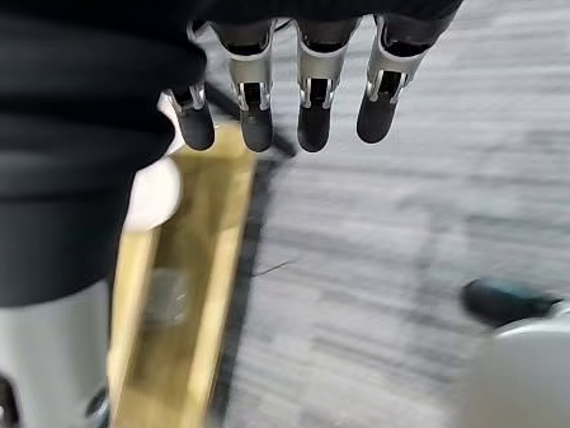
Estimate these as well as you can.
How far is the spot at pixel (x=500, y=177) from me, looking through this camera?
A: 0.42 meters
B: 0.62 meters

B

Tell me how far it is between the spot at pixel (x=512, y=37) and the spot at pixel (x=1, y=353).
A: 0.75 meters
B: 0.37 meters
C: 0.18 meters

A

What depth does the camera see the spot at pixel (x=549, y=276) at?
A: 2.29 meters
B: 1.14 meters
C: 0.57 meters
D: 4.58 meters

C

What's the depth to the spot at pixel (x=94, y=254)?
A: 0.05 meters
B: 0.01 meters
C: 0.03 meters
D: 0.08 meters

D

As seen in the photo, which lies farther from the camera: the spot at pixel (x=50, y=372) or the spot at pixel (x=348, y=8)?
A: the spot at pixel (x=50, y=372)
B: the spot at pixel (x=348, y=8)

A

does the spot at pixel (x=1, y=353) exceed 0.2 meters in distance from the camera
A: No
B: Yes

A

